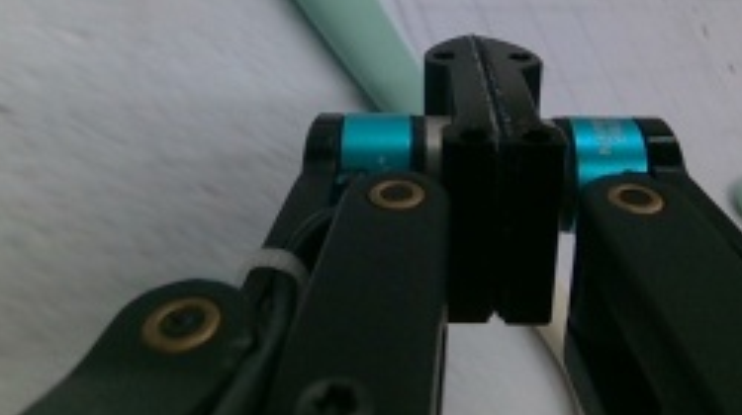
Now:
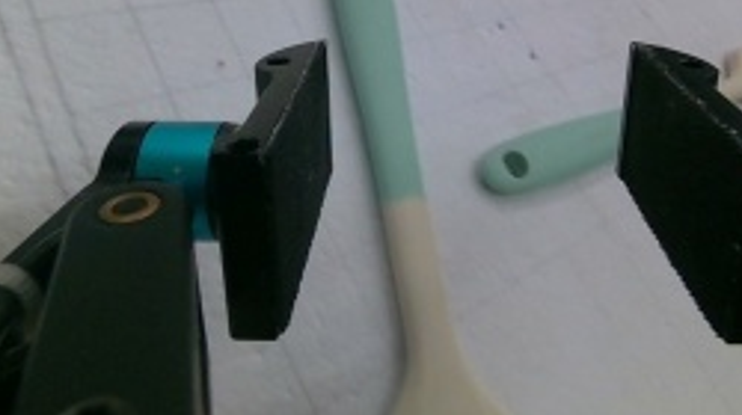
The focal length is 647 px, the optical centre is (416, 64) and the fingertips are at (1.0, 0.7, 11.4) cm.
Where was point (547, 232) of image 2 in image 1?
out of view
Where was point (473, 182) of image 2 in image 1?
[730, 206]
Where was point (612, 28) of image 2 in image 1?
out of view
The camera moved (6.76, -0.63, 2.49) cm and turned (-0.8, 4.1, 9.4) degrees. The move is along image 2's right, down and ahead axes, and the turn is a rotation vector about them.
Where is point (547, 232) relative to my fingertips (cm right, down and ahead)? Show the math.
Match in image 1: out of view, so can't triangulate
Estimated depth ≈ 17.0 cm
Right of the camera = (x - centre x) · depth / focal length = (547 - 416) · 17.0 / 647 = 3.4 cm
Down from the camera = (y - centre y) · depth / focal length = (232 - 64) · 17.0 / 647 = 4.4 cm
Offset = (right, down, depth) - fingertips = (3.4, 4.4, 17.0) - (1.0, 0.7, 11.4) = (2.4, 3.7, 5.6) cm
Would closing now pinch that exact spot? no
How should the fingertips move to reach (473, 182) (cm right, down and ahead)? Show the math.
Match in image 1: (730, 206)
Lens distortion: small
Corrected for the turn = (730, 206) rotated by (0.8, -4.1, -9.4) degrees = (691, 145)
Shift in x = 691 - 473 = 218 px
Pixels from centre = 691 - 416 = 275 px
Depth = (focal length · move right - pixels from centre · move ahead) / shift = (647 · 6.76 - 275 · 2.49) / 218 = (4373.72 - 684.75) / 218 = 3688.97 / 218 = 16.9 cm
Right of the camera = (x - centre x) · depth / focal length = (473 - 416) · 16.9 / 647 = 1.5 cm
Down from the camera = (y - centre y) · depth / focal length = (182 - 64) · 16.9 / 647 = 3.1 cm
Offset = (right, down, depth) - fingertips = (1.5, 3.1, 16.9) - (1.0, 0.7, 11.4) = (0.5, 2.4, 5.5) cm
Would closing now pinch that exact spot? no
